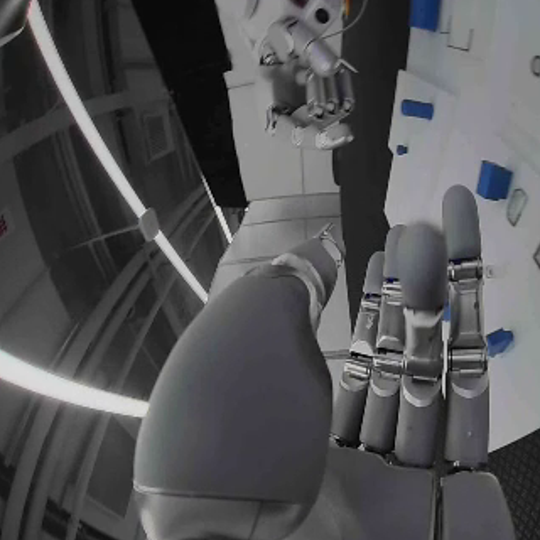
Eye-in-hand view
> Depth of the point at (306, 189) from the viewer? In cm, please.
Approximately 223.0 cm.
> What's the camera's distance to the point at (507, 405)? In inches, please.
Depth: 4.0 in.
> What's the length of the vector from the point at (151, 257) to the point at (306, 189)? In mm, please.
They're about 2274 mm apart.
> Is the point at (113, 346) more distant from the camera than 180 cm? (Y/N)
Y.
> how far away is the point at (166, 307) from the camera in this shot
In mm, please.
3114 mm.
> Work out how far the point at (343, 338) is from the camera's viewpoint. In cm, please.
Around 139.4 cm.
